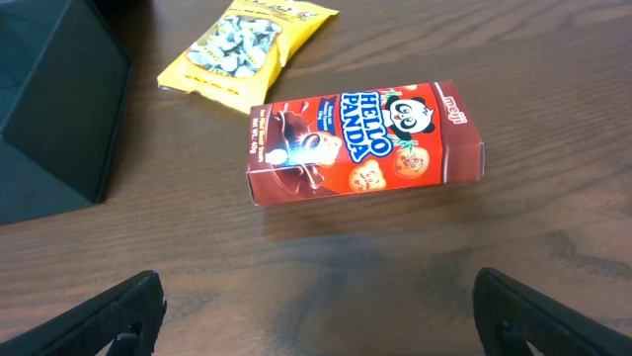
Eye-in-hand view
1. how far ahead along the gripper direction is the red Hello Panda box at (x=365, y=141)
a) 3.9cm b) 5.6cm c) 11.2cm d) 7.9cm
c) 11.2cm
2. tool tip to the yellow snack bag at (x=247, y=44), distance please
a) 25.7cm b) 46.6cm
a) 25.7cm
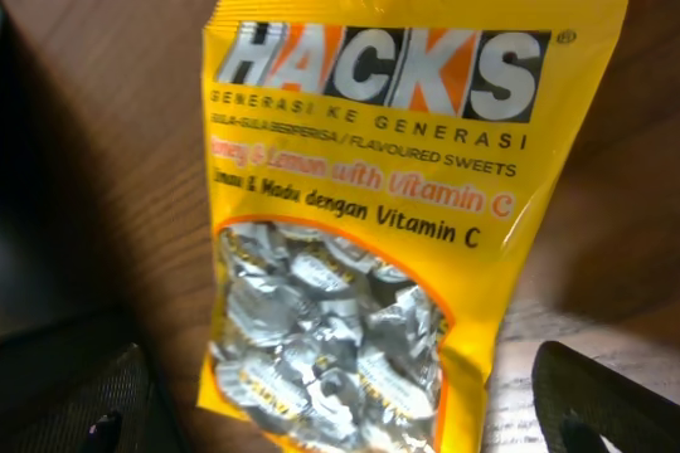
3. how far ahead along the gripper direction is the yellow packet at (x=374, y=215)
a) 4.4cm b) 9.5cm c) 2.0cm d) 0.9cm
c) 2.0cm
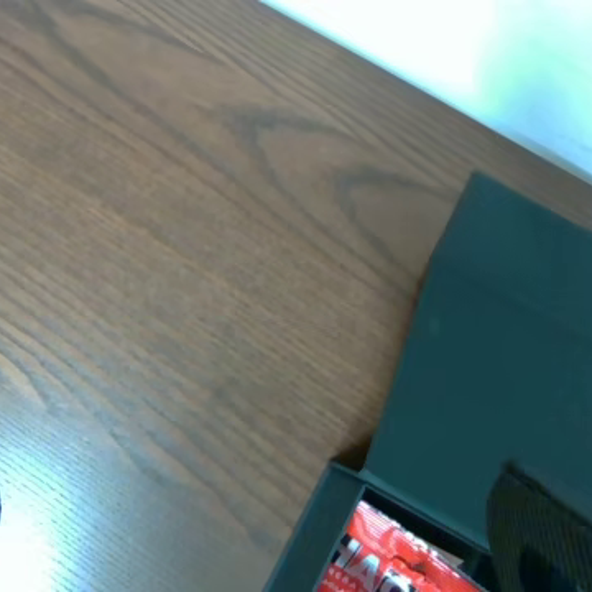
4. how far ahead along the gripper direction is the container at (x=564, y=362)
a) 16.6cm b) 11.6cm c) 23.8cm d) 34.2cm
c) 23.8cm
